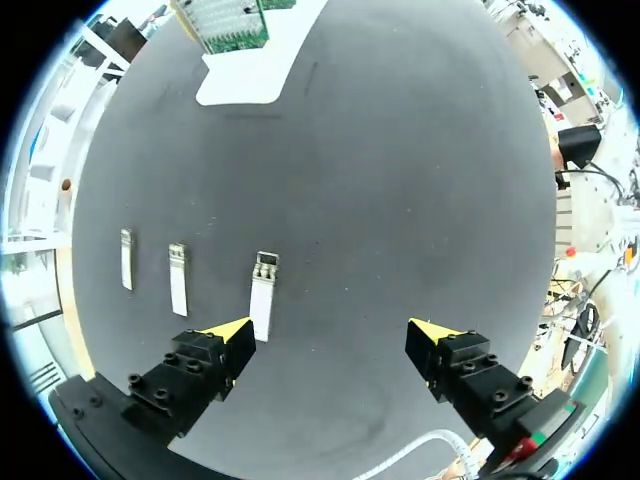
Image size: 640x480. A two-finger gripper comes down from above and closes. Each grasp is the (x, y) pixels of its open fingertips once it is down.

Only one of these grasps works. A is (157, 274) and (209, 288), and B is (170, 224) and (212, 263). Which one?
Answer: A

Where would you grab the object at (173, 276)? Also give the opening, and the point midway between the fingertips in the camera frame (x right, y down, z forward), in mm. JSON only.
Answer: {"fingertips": [[165, 276], [198, 284]], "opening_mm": 36, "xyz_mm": [-117, 28, 134]}

